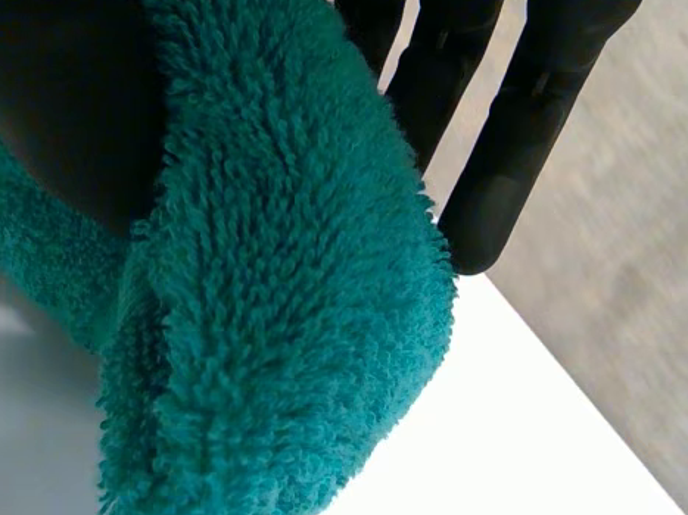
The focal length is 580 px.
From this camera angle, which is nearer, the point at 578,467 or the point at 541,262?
the point at 578,467

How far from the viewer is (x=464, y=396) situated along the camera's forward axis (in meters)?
0.330

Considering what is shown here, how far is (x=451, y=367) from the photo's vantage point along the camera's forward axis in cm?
34.5

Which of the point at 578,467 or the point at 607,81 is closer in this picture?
the point at 578,467

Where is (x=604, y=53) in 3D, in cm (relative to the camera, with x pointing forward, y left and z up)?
(67.9, -29.2, 23.0)

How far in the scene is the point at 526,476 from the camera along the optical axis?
0.315 meters

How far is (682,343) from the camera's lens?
59.6 cm

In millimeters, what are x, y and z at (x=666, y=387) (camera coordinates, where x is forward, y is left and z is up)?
(597, -315, -128)

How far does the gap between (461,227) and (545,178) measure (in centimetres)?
60.5

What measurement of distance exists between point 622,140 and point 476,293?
0.257 metres

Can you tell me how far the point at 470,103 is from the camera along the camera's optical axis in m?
0.757

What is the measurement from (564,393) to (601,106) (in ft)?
1.077

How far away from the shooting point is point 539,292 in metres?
0.675

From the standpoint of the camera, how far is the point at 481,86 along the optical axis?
0.752 m

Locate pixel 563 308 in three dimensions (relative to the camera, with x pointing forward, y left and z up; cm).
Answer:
(65.9, -23.9, -5.6)

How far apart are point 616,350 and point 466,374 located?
340 millimetres

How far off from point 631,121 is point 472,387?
44.4cm

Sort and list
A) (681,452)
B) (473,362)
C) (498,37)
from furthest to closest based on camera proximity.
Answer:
(498,37)
(681,452)
(473,362)

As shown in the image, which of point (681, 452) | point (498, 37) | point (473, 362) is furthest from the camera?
point (498, 37)

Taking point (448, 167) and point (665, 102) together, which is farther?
point (448, 167)

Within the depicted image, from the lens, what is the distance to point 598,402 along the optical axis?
624 millimetres

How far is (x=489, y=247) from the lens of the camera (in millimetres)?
131

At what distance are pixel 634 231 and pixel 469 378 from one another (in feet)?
1.220
